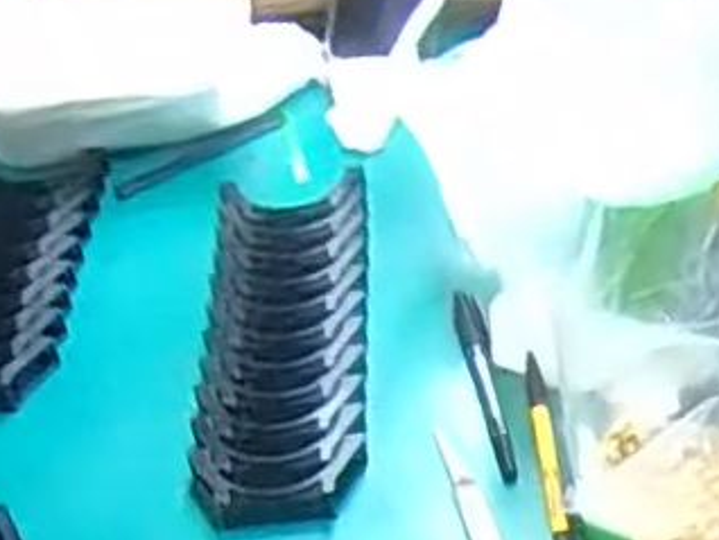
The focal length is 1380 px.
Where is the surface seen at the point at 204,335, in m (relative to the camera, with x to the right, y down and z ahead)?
(-0.087, 0.037, 0.785)

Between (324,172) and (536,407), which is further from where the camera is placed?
(324,172)

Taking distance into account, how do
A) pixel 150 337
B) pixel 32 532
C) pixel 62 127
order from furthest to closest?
1. pixel 62 127
2. pixel 150 337
3. pixel 32 532

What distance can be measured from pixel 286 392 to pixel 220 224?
153mm

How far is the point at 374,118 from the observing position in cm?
92.1

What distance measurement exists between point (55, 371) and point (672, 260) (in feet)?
1.139

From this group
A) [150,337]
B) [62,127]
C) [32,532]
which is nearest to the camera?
[32,532]

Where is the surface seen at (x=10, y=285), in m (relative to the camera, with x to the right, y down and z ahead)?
(-0.198, 0.010, 0.805)

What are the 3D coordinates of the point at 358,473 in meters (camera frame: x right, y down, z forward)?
(-0.001, 0.106, 0.721)

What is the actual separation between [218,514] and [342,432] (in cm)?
7.6

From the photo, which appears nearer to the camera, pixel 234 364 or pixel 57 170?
pixel 234 364

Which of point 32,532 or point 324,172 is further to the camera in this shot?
point 324,172

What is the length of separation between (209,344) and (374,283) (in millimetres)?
102

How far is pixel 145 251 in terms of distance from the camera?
868 millimetres

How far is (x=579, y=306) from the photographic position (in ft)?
2.253

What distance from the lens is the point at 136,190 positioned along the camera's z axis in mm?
930

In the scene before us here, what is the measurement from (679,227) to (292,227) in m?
0.252

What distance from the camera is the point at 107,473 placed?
72.7cm

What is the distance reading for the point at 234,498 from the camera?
0.708 m

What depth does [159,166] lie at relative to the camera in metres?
0.927

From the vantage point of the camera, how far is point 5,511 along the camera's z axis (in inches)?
27.44

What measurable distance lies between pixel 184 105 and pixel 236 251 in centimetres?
10.5

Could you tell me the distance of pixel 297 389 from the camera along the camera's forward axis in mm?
743
